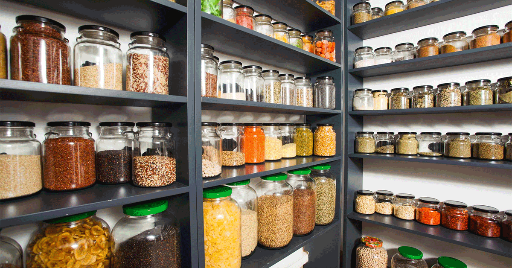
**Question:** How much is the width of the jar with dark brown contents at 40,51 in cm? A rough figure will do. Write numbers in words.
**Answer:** Twelve centimetres

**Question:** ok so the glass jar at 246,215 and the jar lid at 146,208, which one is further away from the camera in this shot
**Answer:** The glass jar

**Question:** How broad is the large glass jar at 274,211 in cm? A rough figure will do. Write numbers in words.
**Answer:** Twelve centimetres

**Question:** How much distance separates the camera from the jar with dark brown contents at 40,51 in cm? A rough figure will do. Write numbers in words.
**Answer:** Fifty-five centimetres

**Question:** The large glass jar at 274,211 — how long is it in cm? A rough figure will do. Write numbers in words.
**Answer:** Twenty-six centimetres

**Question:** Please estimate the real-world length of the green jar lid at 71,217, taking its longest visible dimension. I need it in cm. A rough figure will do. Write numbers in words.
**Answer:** Eleven centimetres

